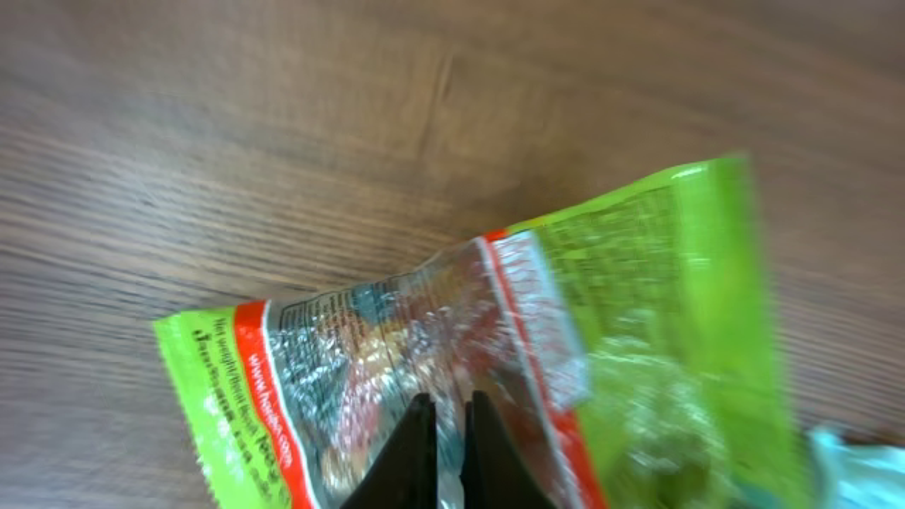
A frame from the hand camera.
Question: What's the fingertip-to-target distance if the target is the green packet in centimeters?
Answer: 6.1cm

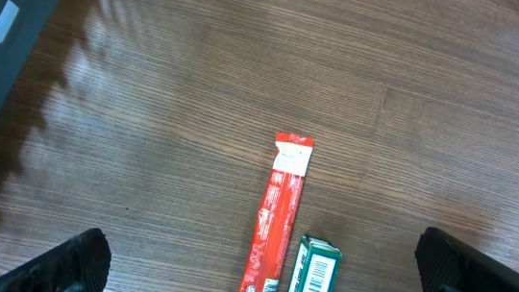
Question: What's the fingertip-to-target distance if the target is the red stick packet seen at x=295, y=145 in centimeters?
Answer: 16.2cm

